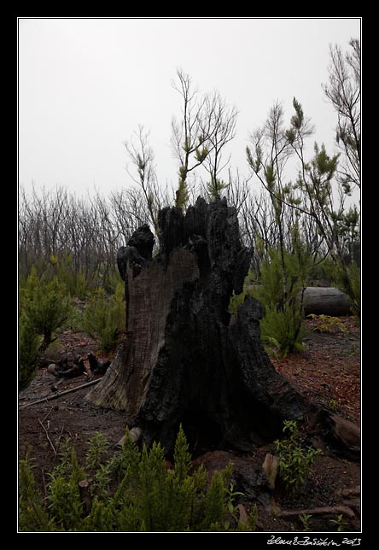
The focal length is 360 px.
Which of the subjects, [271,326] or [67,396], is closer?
[67,396]

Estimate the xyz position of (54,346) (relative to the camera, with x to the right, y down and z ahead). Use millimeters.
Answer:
(-2004, 1055, 5297)

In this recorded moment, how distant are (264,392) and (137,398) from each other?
1.00m

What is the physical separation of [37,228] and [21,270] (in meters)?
5.62

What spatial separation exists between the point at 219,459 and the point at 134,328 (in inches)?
48.0

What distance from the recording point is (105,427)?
269 centimetres

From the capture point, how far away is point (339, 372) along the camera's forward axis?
4441 millimetres

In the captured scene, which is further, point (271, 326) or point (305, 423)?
point (271, 326)

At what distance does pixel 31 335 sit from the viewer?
2656 mm

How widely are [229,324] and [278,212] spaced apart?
11.5 feet

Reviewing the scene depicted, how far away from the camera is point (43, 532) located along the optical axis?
146 centimetres

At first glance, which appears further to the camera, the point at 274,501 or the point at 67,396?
the point at 67,396

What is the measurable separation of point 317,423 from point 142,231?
2.15m

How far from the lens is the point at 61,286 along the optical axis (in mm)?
4473

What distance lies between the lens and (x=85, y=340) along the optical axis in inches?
263

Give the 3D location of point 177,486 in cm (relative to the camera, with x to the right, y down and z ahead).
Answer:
(-5, 85, 144)

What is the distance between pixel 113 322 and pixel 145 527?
403cm

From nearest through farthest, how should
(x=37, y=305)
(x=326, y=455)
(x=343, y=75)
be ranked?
(x=326, y=455) < (x=37, y=305) < (x=343, y=75)

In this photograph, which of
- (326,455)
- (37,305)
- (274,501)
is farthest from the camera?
(37,305)

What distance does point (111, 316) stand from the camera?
5328mm

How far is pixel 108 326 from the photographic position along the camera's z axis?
523 centimetres

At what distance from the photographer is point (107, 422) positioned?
9.07ft

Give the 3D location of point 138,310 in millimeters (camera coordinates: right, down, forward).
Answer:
(-437, 305, 3078)
